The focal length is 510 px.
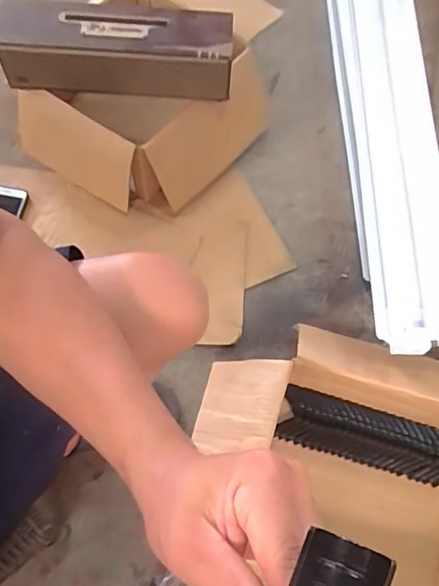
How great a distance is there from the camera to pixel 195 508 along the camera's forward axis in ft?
0.769

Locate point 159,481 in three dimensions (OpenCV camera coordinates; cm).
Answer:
(-3.3, 10.4, 26.6)

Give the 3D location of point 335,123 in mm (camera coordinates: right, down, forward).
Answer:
(242, -343, 1135)

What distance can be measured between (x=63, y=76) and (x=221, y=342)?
0.551 m

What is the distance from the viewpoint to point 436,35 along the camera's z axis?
4.175 ft

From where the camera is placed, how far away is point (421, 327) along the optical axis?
688 millimetres

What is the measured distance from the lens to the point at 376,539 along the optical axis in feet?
2.365

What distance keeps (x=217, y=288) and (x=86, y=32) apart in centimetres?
48.5

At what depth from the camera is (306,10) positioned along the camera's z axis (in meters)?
1.301

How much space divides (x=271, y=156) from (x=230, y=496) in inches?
36.83

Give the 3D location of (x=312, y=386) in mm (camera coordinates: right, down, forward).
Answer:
(148, 151, 794)

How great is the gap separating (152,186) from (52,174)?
22.5cm

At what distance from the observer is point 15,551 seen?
0.535m

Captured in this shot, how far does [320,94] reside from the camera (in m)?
1.163

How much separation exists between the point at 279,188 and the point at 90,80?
1.298 feet

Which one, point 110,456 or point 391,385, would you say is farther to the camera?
point 391,385

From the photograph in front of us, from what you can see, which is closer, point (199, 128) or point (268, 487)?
point (268, 487)

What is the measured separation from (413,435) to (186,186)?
1.974ft

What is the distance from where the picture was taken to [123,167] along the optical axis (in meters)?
0.966

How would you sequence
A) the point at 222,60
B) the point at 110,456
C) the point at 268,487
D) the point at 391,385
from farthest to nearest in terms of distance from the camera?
the point at 222,60
the point at 391,385
the point at 110,456
the point at 268,487

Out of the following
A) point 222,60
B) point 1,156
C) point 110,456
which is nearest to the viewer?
point 110,456

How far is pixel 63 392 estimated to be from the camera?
0.342 m
